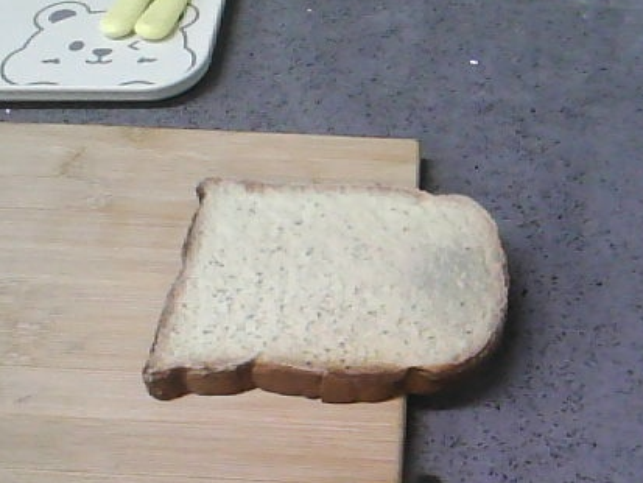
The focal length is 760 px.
Starting from the middle of the photo, should the arm slide right or left to avoid the bear drawing? Answer: Right.
If the image were rotated by two quarter turns, would the bear drawing sit on the left or right? Answer: Right.
